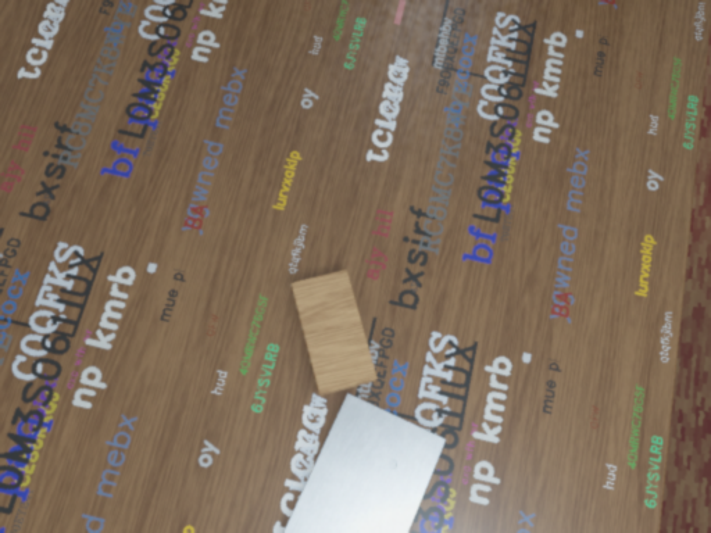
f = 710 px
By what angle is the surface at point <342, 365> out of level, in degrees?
0 degrees

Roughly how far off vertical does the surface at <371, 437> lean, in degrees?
90 degrees

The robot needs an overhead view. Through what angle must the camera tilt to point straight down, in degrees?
17 degrees

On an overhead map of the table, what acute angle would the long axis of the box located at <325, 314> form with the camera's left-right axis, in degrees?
75 degrees

